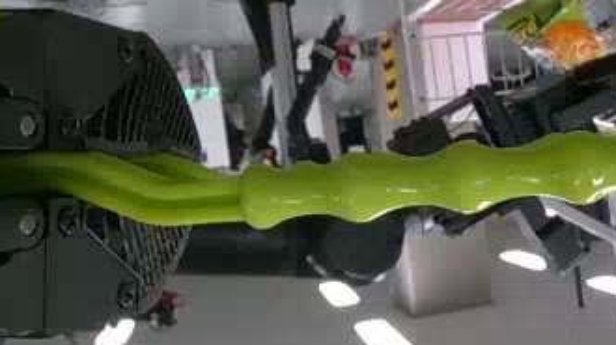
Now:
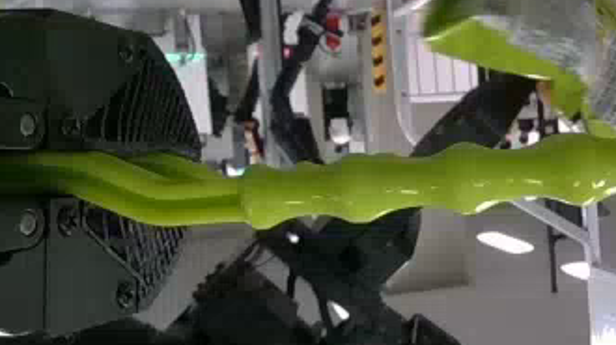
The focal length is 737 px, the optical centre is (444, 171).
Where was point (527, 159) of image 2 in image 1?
moved
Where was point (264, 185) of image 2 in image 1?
moved
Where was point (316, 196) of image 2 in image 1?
moved
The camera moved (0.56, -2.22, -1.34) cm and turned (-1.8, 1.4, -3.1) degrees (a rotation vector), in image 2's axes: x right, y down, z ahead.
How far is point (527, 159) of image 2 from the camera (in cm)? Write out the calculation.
Same point in image 1: it moved, so can't triangulate
Depth ≈ 14.7 cm
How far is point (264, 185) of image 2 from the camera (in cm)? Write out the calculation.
Same point in image 1: it moved, so can't triangulate
Depth ≈ 15.0 cm
